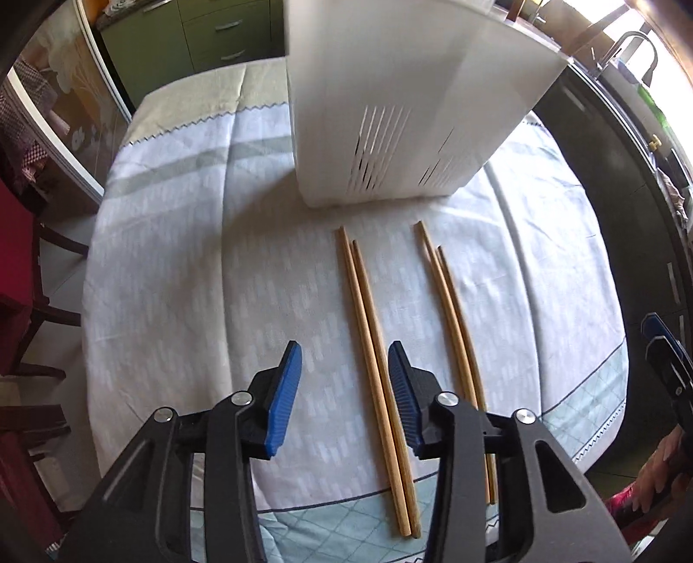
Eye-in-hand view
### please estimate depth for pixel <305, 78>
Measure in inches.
3.2 in

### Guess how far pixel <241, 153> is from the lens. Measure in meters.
0.202 m

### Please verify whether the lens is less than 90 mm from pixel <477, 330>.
no

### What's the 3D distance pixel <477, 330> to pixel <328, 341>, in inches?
4.4 in

